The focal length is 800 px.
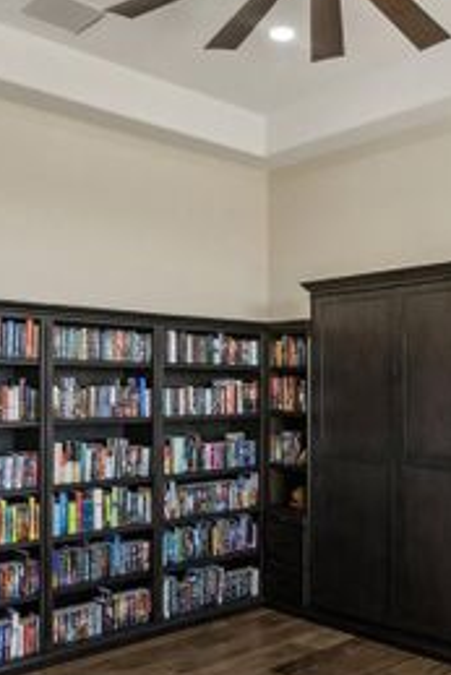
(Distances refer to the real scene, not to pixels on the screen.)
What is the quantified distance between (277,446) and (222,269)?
1342mm

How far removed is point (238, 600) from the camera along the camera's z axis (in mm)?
5364

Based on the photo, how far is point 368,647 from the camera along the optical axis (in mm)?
4534

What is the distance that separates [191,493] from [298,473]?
0.85m

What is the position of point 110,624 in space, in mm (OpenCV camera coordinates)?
(-658, 1679, 4707)

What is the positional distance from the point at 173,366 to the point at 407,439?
156 centimetres

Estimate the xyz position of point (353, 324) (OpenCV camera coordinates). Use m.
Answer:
(0.79, -0.08, 4.87)

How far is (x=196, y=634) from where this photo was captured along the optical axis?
4.90m

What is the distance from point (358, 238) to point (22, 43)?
2393mm

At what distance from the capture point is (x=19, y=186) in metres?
4.88

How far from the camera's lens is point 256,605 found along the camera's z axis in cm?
545

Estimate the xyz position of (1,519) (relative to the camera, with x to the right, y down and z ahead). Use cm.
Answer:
(-118, 97, 435)

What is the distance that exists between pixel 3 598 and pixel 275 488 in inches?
80.6

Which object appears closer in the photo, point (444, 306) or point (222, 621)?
point (444, 306)

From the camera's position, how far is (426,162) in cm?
507

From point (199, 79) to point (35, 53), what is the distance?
0.99 m

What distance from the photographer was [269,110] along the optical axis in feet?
17.9

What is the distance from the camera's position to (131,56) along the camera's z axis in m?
4.67

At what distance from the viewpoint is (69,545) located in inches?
184
